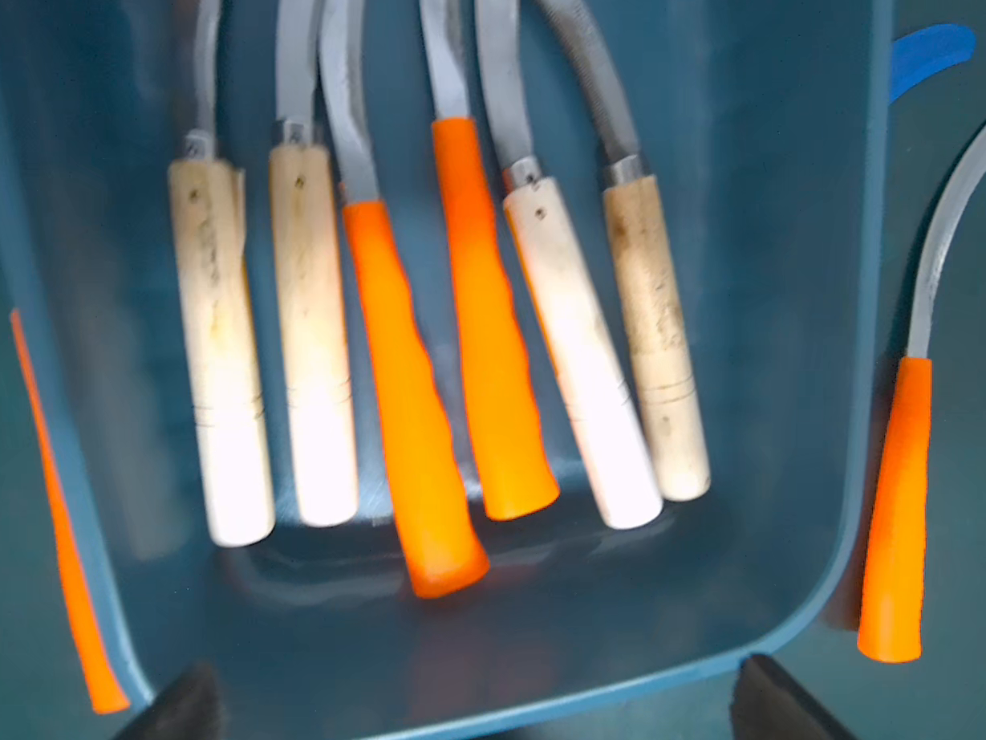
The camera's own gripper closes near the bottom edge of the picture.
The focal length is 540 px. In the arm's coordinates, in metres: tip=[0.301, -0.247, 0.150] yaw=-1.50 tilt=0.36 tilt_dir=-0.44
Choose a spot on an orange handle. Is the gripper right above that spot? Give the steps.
Orange handle: pixel (444, 554)
Spot straight below the gripper: (402, 496)
Error right in the picture ≈ 0.015 m
Error up in the picture ≈ -0.022 m
Picture right, in the arm's axes = (cos(yaw), sin(yaw)) = (cos(-1.50), sin(-1.50)) = (0.071, -0.997)
Picture up, in the arm's axes = (-sin(yaw), cos(yaw)) = (0.997, 0.071)
Move = error right · picture right + error up · picture up = 0.015 · (0.071, -0.997) + (-0.022) · (0.997, 0.071) = (-0.021, -0.017) m
New position = tip + move = (0.301, -0.247) + (-0.021, -0.017) = (0.280, -0.264) m
Length of the move = √((-0.021)² + (-0.017)²) = 0.027 m
Lined up (within 0.02 m)? 0.027 ≥ 0.02, so no
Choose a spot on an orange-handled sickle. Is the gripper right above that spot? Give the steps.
Orange-handled sickle: pixel (520, 484)
Spot straight below the gripper: (402, 496)
Error right in the picture ≈ 0.047 m
Error up in the picture ≈ 0.002 m
Picture right, in the arm's axes = (cos(yaw), sin(yaw)) = (cos(-1.50), sin(-1.50)) = (0.071, -0.997)
Picture up, in the arm's axes = (-sin(yaw), cos(yaw)) = (0.997, 0.071)
Move = error right · picture right + error up · picture up = 0.047 · (0.071, -0.997) + 0.002 · (0.997, 0.071) = (0.005, -0.047) m
New position = tip + move = (0.301, -0.247) + (0.005, -0.047) = (0.306, -0.294) m
Length of the move = √(0.005² + (-0.047)²) = 0.047 m
Lined up (within 0.02 m)? 0.047 ≥ 0.02, so no
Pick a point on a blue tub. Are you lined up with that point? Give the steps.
Blue tub: pixel (744, 22)
Spot straight below the gripper: (402, 496)
Error right in the picture ≈ 0.117 m
Error up in the picture ≈ 0.156 m
Picture right, in the arm's axes = (cos(yaw), sin(yaw)) = (cos(-1.50), sin(-1.50)) = (0.071, -0.997)
Picture up, in the arm's axes = (-sin(yaw), cos(yaw)) = (0.997, 0.071)
Move = error right · picture right + error up · picture up = 0.117 · (0.071, -0.997) + 0.156 · (0.997, 0.071) = (0.164, -0.106) m
New position = tip + move = (0.301, -0.247) + (0.164, -0.106) = (0.465, -0.353) m
Length of the move = √(0.164² + (-0.106)²) = 0.195 m
Lined up (within 0.02 m)? 0.195 ≥ 0.02, so no
